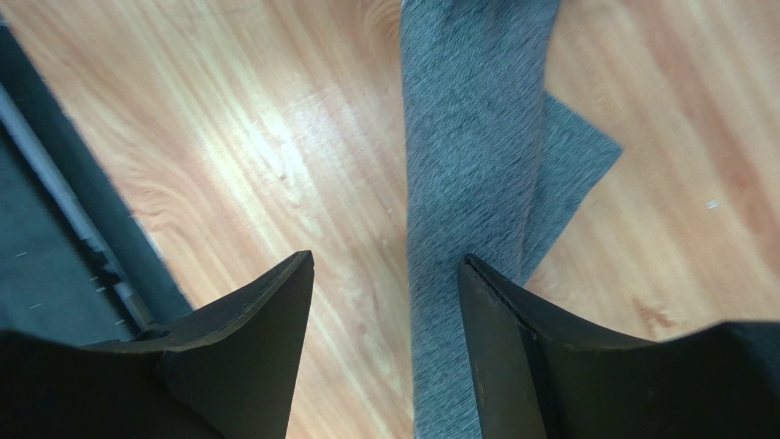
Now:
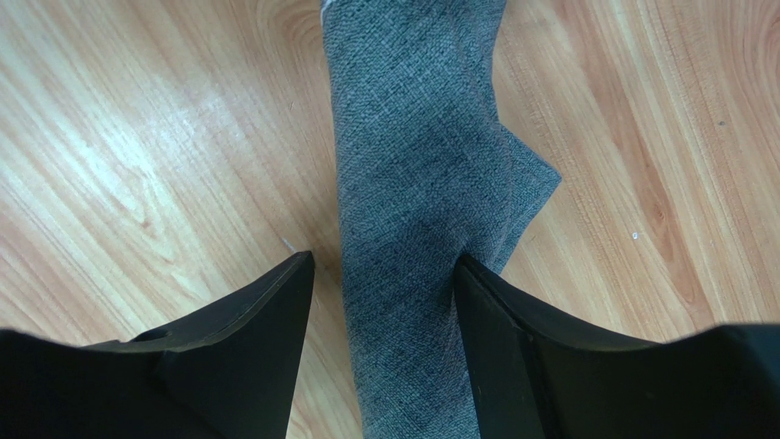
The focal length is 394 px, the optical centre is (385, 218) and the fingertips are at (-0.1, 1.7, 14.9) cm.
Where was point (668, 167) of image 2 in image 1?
[750, 135]
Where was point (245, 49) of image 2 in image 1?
[355, 49]
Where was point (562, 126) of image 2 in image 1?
[624, 99]
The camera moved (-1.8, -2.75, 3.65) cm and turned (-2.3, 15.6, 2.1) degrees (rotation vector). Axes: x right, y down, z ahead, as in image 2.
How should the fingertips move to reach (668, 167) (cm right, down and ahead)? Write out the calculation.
In image 1: (750, 135)
Lens distortion: small
With the camera's turn undone = (750, 135) rotated by (2.3, -15.6, -2.1) degrees = (587, 125)
Parallax in x = 587 − 668 = -81 px
Pixels from centre = 587 − 385 = 202 px
Depth = (focal length × move right − pixels from centre × move ahead) / parallax = (394 × (-1.8) − 202 × 3.65) / (-81) = (-709.2 − 737.3) / (-81) = -1446.5 / (-81) = 17.9 cm
Right of the camera = (x − centre x) × depth / focal length = (668 − 385) × 17.9 / 394 = 12.9 cm
Down from the camera = (y − centre y) × depth / focal length = (167 − 218) × 17.9 / 394 = -2.3 cm
From the fingertips = (right, down, depth) − fingertips = (12.9, -2.3, 17.9) − (-0.1, 1.7, 14.9) = (13.0, -4.0, 3.0) cm
Would the fingertips close on that exact spot? no
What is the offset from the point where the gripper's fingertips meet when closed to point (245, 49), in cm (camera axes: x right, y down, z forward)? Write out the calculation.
In image 1: (355, 49)
Lens distortion: small
With the camera's turn undone = (355, 49) rotated by (2.3, -15.6, -2.1) degrees = (233, 22)
Parallax in y = 22 − 49 = -27 px
Pixels from centre = 22 − 218 = -196 px
Depth = (focal length × move down − pixels from centre × move ahead) / parallax = (394 × (-2.75) − (-196) × 3.65) / (-27) = (-1083.5 − (-715.4)) / (-27) = -368.1 / (-27) = 13.6 cm
Right of the camera = (x − centre x) × depth / focal length = (245 − 385) × 13.6 / 394 = -4.8 cm
Down from the camera = (y − centre y) × depth / focal length = (49 − 218) × 13.6 / 394 = -5.8 cm
From the fingertips = (right, down, depth) − fingertips = (-4.8, -5.8, 13.6) − (-0.1, 1.7, 14.9) = (-4.7, -7.5, -1.3) cm
Would the fingertips close on that exact spot? no
